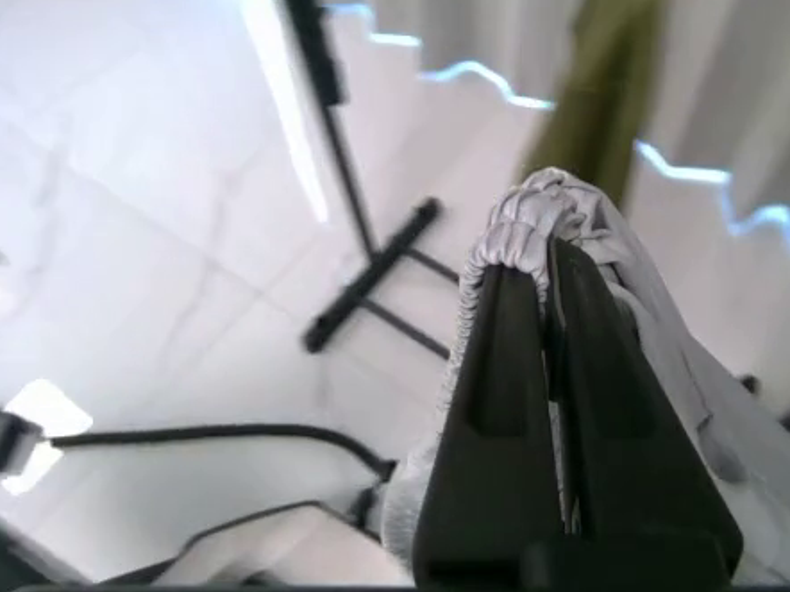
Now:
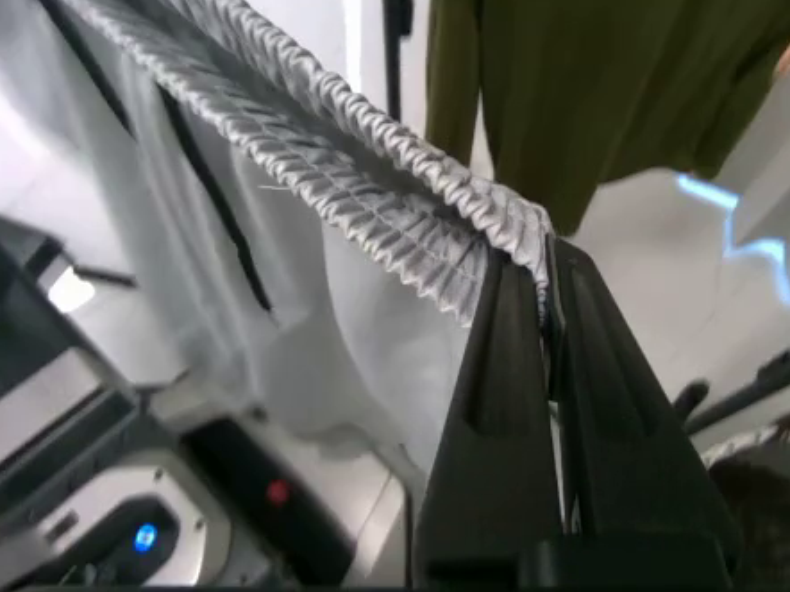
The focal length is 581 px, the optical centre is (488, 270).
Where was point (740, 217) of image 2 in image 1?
[735, 191]
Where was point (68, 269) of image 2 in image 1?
[39, 443]
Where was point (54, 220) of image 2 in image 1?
[14, 392]
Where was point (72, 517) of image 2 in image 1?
out of view
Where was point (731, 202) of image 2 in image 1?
[721, 178]
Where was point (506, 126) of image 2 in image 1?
hidden
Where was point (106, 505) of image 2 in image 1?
out of view
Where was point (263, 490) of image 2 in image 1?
out of view
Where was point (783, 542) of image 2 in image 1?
out of view
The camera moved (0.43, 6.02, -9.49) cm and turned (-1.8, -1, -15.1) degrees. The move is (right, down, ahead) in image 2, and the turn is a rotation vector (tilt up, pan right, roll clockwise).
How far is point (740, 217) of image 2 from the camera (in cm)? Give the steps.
Match in image 1: (735, 191)
Lens distortion: small
Without the rotation = (735, 191) rotated by (1.8, 1, 15.1) degrees = (762, 241)
Parallax in y = 241 − 217 = 24 px
Pixels from centre = 241 − 270 = -29 px
Depth = (focal length × move down − pixels from centre × move ahead) / parallax = (581 × 6.02 − (-29) × (-9.49)) / 24 = (3497.62 − 275.21) / 24 = 3222.41 / 24 = 134.3 cm
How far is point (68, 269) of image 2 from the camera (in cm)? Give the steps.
Match in image 1: (39, 443)
Lens distortion: small
Without the rotation = (39, 443) rotated by (1.8, 1, 15.1) degrees = (31, 303)
Parallax in x = 31 − 68 = -37 px
Pixels from centre = 31 − 488 = -457 px
Depth = (focal length × move right − pixels from centre × move ahead) / parallax = (581 × 0.43 − (-457) × (-9.49)) / (-37) = (249.83 − 4336.93) / (-37) = -4087.1 / (-37) = 110.5 cm
